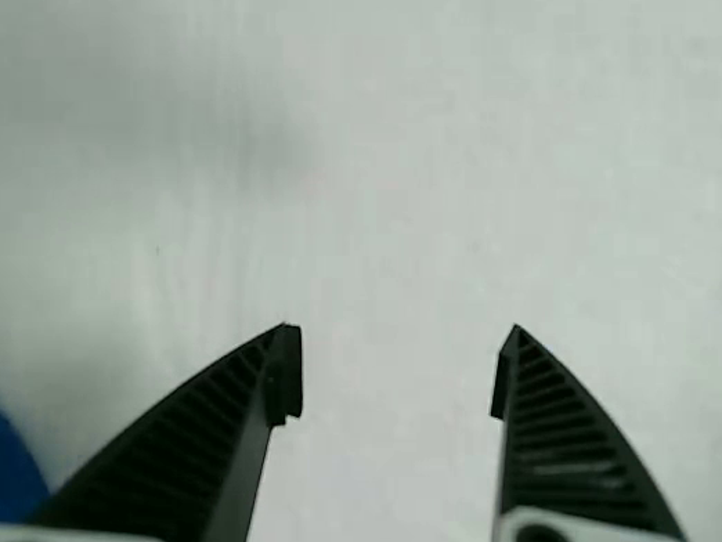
Prompt: checking depth order, the spot at column 526, row 445 or the spot at column 62, row 472 nearer the camera?
a) the spot at column 62, row 472
b) the spot at column 526, row 445
Response: b

